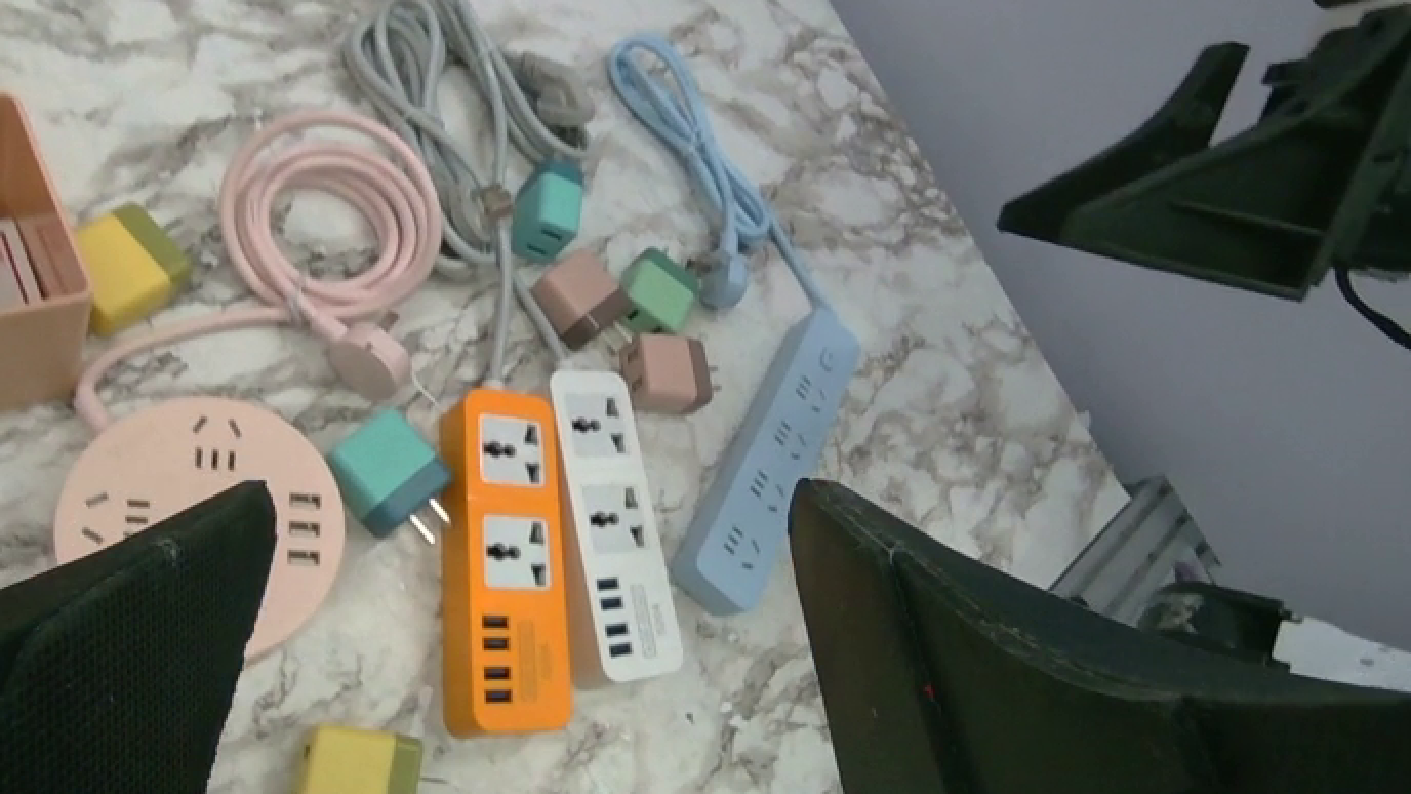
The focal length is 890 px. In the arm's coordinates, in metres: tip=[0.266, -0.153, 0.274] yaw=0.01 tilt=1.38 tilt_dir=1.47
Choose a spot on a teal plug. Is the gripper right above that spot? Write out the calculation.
Teal plug: pixel (550, 197)
Spot straight below the gripper: (215, 699)
Gap right in the picture ≈ 0.124 m
Gap up in the picture ≈ 0.269 m
Picture right, in the arm's axes = (cos(yaw), sin(yaw)) = (cos(0.01), sin(0.01)) = (1.000, 0.010)
Picture up, in the arm's axes = (-sin(yaw), cos(yaw)) = (-0.010, 1.000)
Move = gap right * picture right + gap up * picture up = 0.124 * (1.000, 0.010) + 0.269 * (-0.010, 1.000) = (0.121, 0.270) m
New position = tip + move = (0.266, -0.153) + (0.121, 0.270) = (0.387, 0.117) m
Distance to move = sqrt(0.121^2 + 0.270^2) = 0.296 m
Lined up (within 0.02 m)? 0.296 >= 0.02, so no
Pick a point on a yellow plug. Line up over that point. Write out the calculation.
Yellow plug: pixel (134, 259)
Spot straight below the gripper: (215, 699)
Gap right in the picture ≈ -0.068 m
Gap up in the picture ≈ 0.169 m
Picture right, in the arm's axes = (cos(yaw), sin(yaw)) = (cos(0.01), sin(0.01)) = (1.000, 0.010)
Picture up, in the arm's axes = (-sin(yaw), cos(yaw)) = (-0.010, 1.000)
Move = gap right * picture right + gap up * picture up = -0.068 * (1.000, 0.010) + 0.169 * (-0.010, 1.000) = (-0.070, 0.168) m
New position = tip + move = (0.266, -0.153) + (-0.070, 0.168) = (0.196, 0.015) m
Distance to move = sqrt((-0.070)^2 + 0.168^2) = 0.182 m
Lined up to begin with (within 0.02 m)? 0.182 >= 0.02, so no
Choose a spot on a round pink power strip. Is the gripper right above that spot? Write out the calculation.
Round pink power strip: pixel (199, 444)
Spot straight below the gripper: (215, 699)
Gap right in the picture ≈ -0.028 m
Gap up in the picture ≈ 0.092 m
Picture right, in the arm's axes = (cos(yaw), sin(yaw)) = (cos(0.01), sin(0.01)) = (1.000, 0.010)
Picture up, in the arm's axes = (-sin(yaw), cos(yaw)) = (-0.010, 1.000)
Move = gap right * picture right + gap up * picture up = -0.028 * (1.000, 0.010) + 0.092 * (-0.010, 1.000) = (-0.029, 0.092) m
New position = tip + move = (0.266, -0.153) + (-0.029, 0.092) = (0.237, -0.061) m
Distance to move = sqrt((-0.029)^2 + 0.092^2) = 0.096 m
Lined up (within 0.02 m)? 0.096 >= 0.02, so no
